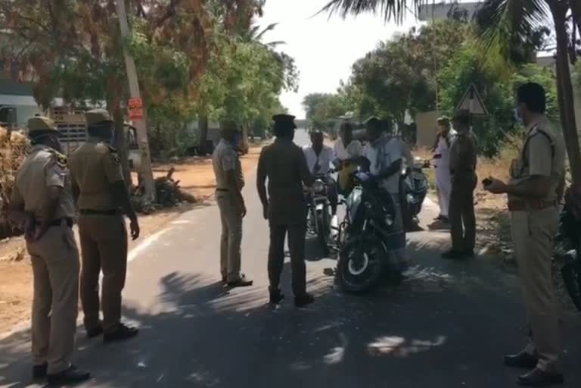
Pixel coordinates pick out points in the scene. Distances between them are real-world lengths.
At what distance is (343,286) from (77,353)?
9.99 feet

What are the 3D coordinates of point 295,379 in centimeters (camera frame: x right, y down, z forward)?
(4, 137, 525)

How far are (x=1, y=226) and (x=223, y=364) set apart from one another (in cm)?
929

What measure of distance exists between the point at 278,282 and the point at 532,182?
133 inches

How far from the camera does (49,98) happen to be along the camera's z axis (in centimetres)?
1786

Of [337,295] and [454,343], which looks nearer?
[454,343]

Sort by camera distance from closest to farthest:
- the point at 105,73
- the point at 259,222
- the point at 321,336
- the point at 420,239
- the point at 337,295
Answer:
the point at 321,336 < the point at 337,295 < the point at 420,239 < the point at 259,222 < the point at 105,73

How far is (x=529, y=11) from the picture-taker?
10641mm

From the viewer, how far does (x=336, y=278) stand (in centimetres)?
827

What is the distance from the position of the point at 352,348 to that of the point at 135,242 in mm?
7392

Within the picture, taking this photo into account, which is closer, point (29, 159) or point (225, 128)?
point (29, 159)

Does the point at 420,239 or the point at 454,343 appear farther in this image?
the point at 420,239

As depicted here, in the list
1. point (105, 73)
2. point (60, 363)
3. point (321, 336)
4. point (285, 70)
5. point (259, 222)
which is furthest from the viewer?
point (285, 70)

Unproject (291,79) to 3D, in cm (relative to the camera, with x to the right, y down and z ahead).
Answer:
(12, -1197, 7462)

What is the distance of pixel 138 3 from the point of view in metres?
17.9

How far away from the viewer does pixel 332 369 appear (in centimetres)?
545

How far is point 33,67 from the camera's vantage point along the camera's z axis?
687 inches

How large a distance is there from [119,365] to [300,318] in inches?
75.5

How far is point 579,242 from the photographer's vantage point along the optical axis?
6082mm

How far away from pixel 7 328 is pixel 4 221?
681cm

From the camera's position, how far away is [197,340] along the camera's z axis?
6.36m

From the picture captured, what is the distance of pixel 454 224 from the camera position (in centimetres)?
951

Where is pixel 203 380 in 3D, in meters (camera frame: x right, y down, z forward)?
(-0.65, 1.40, 5.34)
